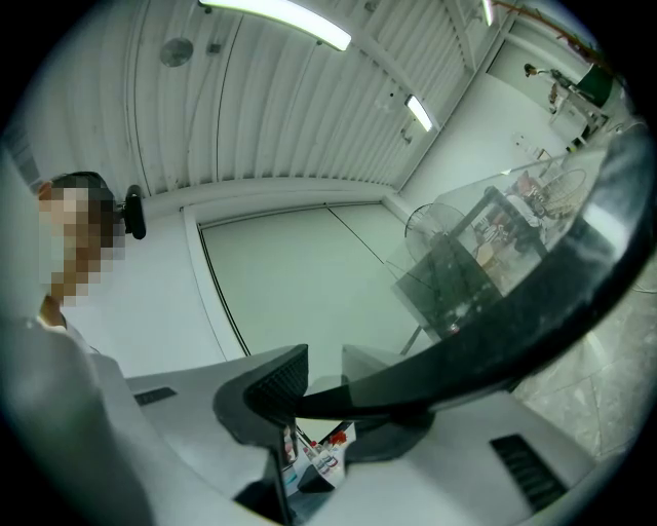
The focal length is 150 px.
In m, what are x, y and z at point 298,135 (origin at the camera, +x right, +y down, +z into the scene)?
(-0.352, -1.469, 1.429)

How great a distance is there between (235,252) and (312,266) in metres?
0.705

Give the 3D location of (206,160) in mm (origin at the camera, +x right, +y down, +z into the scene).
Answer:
(-1145, -979, 1060)

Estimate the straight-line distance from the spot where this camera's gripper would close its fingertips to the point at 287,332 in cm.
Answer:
102.1

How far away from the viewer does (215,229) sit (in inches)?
51.34

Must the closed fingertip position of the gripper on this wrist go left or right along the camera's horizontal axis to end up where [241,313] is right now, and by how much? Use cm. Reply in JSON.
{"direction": "left", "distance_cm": 59.8}

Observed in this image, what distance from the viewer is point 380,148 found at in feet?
7.623

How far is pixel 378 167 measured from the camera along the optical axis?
276.0cm

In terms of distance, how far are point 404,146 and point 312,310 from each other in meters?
3.600

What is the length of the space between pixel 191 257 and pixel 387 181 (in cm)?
392.0

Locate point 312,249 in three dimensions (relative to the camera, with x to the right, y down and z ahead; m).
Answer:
(-0.174, -0.169, 1.579)

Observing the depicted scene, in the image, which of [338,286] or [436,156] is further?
[436,156]

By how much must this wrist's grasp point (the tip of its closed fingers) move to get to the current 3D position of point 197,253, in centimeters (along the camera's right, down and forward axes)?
(-91.5, -14.0, 78.7)

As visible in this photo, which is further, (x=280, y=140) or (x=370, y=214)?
(x=370, y=214)

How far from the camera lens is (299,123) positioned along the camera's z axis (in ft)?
4.325

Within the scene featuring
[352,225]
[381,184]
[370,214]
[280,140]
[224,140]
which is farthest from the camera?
[381,184]

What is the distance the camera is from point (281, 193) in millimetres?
1663

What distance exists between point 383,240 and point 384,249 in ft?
0.634

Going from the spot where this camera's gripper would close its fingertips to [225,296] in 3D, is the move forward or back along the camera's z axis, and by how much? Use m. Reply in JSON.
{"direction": "forward", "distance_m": 0.884}

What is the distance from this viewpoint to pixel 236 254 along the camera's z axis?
1.232 metres

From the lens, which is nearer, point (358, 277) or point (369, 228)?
point (358, 277)

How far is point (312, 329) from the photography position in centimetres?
107.2

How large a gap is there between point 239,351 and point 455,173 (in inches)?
173.82

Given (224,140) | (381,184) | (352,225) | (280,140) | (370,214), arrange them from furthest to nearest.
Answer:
(381,184) > (370,214) > (352,225) > (280,140) > (224,140)

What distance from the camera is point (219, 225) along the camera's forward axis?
1.351 metres

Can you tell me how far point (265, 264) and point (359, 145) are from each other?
226.5 cm

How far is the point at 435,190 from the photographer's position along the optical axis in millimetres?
2961
